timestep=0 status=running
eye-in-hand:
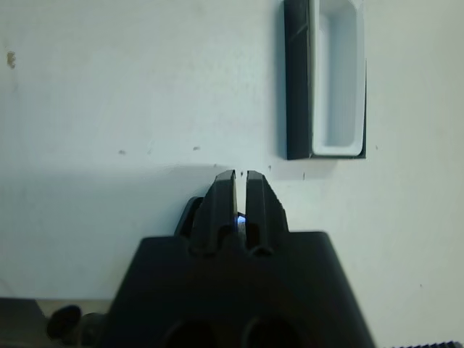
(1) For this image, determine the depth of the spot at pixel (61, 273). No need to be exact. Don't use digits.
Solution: Ten centimetres.
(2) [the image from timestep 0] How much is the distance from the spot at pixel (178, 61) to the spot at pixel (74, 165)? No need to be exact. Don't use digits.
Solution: Seven centimetres.
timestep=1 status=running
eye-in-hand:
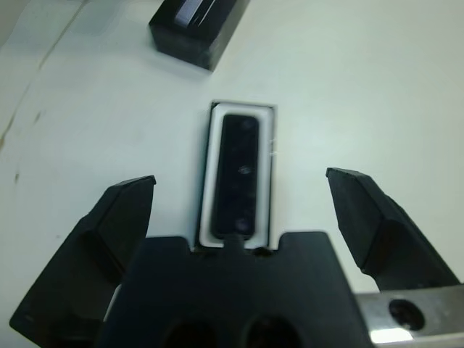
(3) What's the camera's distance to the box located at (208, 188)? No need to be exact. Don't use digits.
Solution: Fourteen centimetres.
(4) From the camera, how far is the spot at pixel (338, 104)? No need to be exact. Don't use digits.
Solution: Nineteen centimetres.
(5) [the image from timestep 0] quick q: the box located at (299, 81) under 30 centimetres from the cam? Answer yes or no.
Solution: Yes.
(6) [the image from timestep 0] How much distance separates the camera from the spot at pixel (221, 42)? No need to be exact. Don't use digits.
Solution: Eleven centimetres.
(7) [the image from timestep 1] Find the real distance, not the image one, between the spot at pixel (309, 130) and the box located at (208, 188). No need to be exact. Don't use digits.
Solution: Ten centimetres.
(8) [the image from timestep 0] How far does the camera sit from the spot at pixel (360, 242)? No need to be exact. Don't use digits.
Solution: Seventeen centimetres.
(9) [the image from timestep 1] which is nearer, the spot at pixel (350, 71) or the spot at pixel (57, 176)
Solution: The spot at pixel (57, 176).
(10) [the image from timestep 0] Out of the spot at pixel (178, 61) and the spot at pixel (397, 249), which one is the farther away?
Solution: The spot at pixel (397, 249).
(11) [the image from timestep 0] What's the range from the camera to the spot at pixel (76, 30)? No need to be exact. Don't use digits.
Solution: Nine centimetres.
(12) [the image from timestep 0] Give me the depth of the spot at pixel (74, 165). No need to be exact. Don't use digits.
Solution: Nine centimetres.
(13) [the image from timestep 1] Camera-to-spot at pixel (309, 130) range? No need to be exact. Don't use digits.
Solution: Eighteen centimetres.
